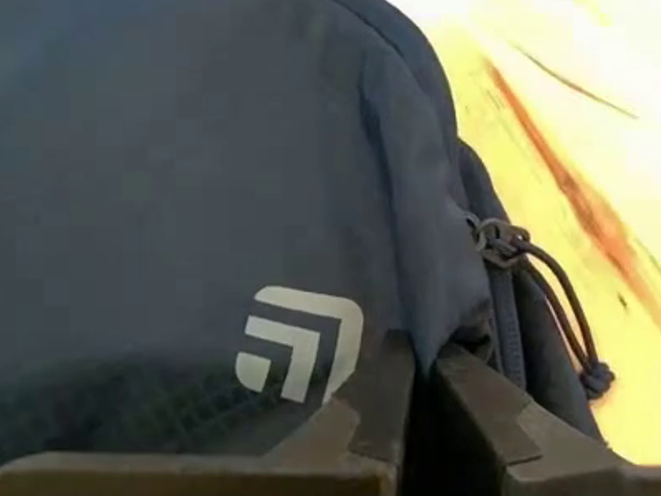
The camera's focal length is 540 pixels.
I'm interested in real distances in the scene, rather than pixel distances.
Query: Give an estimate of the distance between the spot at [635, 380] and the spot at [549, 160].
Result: Roughly 8.7 centimeters in a straight line.
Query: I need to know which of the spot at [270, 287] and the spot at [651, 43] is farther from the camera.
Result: The spot at [651, 43].
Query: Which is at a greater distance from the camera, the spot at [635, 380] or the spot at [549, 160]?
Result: The more distant is the spot at [549, 160].
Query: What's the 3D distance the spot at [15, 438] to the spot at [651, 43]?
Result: Approximately 25.4 centimeters.
